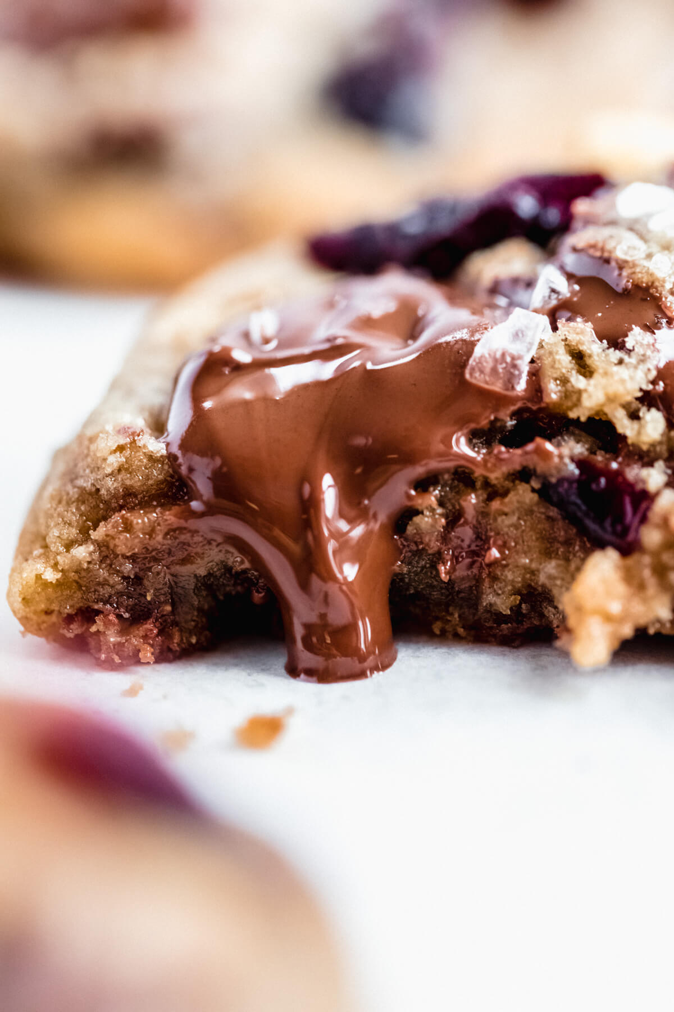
Which of these is closer to the viewer: the surface at 502,746 or the purple fruit piece near 458,226? The surface at 502,746
From where this photo was taken, how far away is the melted chocolate near 332,450? No need to be exact. Approx. 0.07m
The surface at 541,703 — depth? No need to be exact. Approx. 0.07m
What depth would a depth sensor at the camera report for the surface at 436,867? No need to be exact. Approx. 0.06m
Depth reading at the salt flake near 508,352? No need to be exact. Approx. 0.07m
How far into the scene is the surface at 217,518, counting from the camera? No need to be exact. Approx. 0.07m
